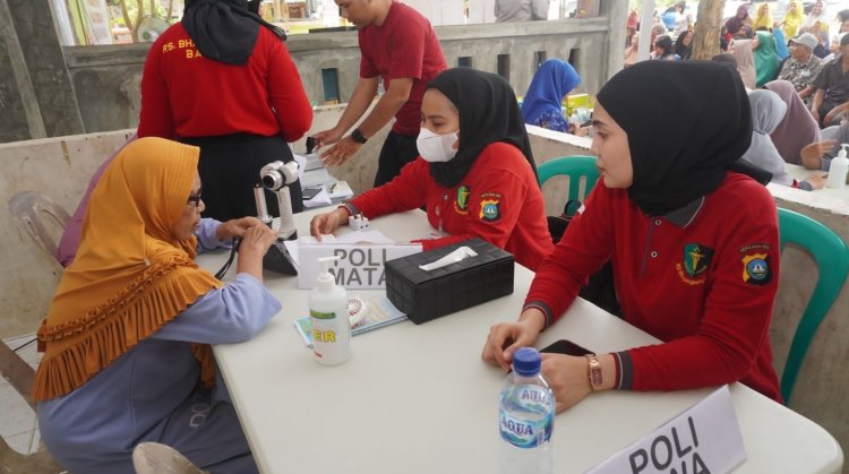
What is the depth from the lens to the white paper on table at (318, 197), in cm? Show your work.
Opposite edges: (303, 197), (330, 197)
Real span parallel to the image plane ≈ 12.4 cm
Span in the image = 330 − 303 = 27 px
Focal length ≈ 550 px
Distance = focal length × real span ÷ span in the image = 550 × 12.4 ÷ 27 = 252.6 cm
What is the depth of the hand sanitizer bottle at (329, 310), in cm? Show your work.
Opposite edges: (323, 258), (333, 365)
Real span parallel to the image plane ≈ 20.9 cm
Span in the image = √((333 − 323)² + (365 − 258)²) = 107 px
Distance = focal length × real span ÷ span in the image = 550 × 20.9 ÷ 107 = 107.4 cm
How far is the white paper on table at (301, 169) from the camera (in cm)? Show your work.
Opposite edges: (297, 154), (303, 180)
Real span parallel to the image plane ≈ 12.8 cm
Span in the image = √((303 − 297)² + (180 − 154)²) = 27 px
Distance = focal length × real span ÷ span in the image = 550 × 12.8 ÷ 27 = 260.7 cm
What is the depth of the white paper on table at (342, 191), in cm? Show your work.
Opposite edges: (328, 191), (353, 191)
Real span parallel to the image plane ≈ 12.5 cm
Span in the image = 353 − 328 = 25 px
Distance = focal length × real span ÷ span in the image = 550 × 12.5 ÷ 25 = 275.0 cm
